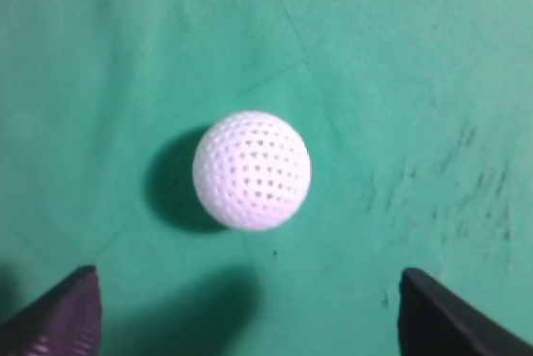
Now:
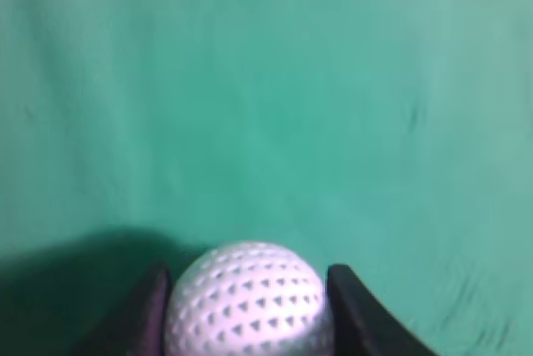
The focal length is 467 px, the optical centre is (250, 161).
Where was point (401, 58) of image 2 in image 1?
out of view
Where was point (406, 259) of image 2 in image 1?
[407, 110]
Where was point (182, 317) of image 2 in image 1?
moved
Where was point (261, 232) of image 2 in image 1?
[265, 79]
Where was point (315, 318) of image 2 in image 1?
moved
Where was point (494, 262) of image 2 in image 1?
[495, 117]
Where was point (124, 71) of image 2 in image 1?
out of view
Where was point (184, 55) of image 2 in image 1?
out of view
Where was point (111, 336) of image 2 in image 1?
on the gripper
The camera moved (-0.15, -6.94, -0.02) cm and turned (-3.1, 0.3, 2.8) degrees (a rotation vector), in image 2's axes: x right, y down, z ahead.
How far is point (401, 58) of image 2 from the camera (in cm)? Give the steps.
Same point in image 1: out of view, so can't triangulate
Estimated depth ≈ 16.5 cm
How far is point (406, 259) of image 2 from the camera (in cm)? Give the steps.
Same point in image 1: (407, 110)
Lens distortion: small
Without the rotation = (407, 110) rotated by (3.1, -0.3, -2.8) degrees = (402, 77)
Disparity in y = 77 - 259 = -182 px
Pixels from centre = 77 - 161 = -84 px
Depth = (focal length · move down - pixels from centre · move ahead) / disparity = (467 · (-6.94) - (-84) · (-0.02)) / (-182) = (-3240.98 - 1.68) / (-182) = -3242.66 / (-182) = 17.8 cm
